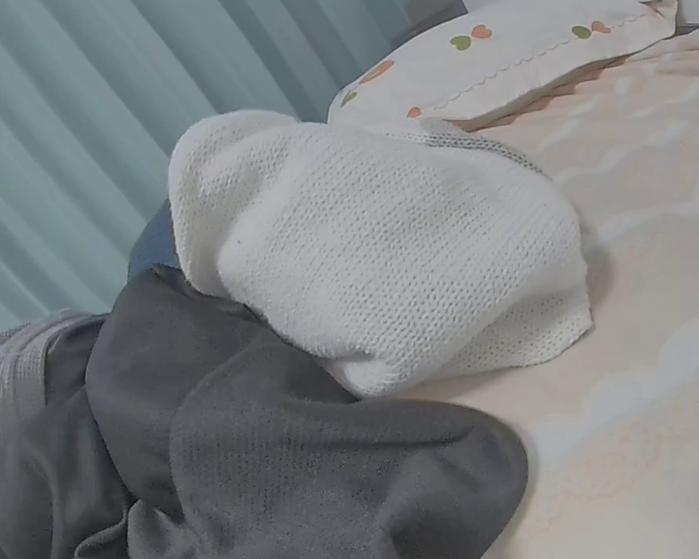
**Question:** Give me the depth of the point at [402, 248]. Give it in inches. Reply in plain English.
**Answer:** The point at [402, 248] sits 5.1 inches from the camera.

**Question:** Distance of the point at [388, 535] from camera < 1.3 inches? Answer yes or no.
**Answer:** No.

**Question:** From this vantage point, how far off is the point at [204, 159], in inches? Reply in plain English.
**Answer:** Along the camera's viewing axis, the point at [204, 159] is 5.7 inches out.

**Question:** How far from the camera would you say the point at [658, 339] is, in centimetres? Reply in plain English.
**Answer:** The z-distance from the camera to the point at [658, 339] is 11.0 centimetres.

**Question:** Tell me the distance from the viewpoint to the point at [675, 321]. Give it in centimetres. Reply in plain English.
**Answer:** The range from the camera to the point at [675, 321] is 11.1 centimetres.

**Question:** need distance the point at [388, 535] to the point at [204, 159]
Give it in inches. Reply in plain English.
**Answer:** Taking depth into account, the point at [388, 535] and the point at [204, 159] are 5.3 inches apart.

